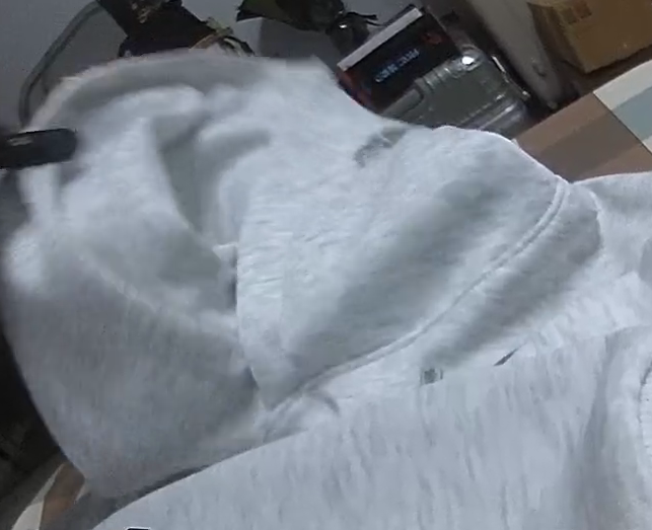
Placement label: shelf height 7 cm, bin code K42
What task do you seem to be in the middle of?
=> I seem to be handling a piece of clothing, perhaps to fold or straighten it.
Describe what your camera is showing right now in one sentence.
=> A pale grey, heathered garment that looks like a hooded sweatshirt fills most of the view, with a dark gripper tip at the left edge and assorted items in the background.
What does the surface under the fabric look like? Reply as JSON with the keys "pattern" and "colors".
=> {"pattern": "geometric color blocks", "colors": ["brown", "beige", "white", "grey-blue"]}
Between the brown cardboard box located at (599, 18) and the point located at (452, 84), what's closest to the camera? Reply in plain English.
=> The brown cardboard box is closer to the camera.
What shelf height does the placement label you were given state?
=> The label states a shelf height of 7 cm.
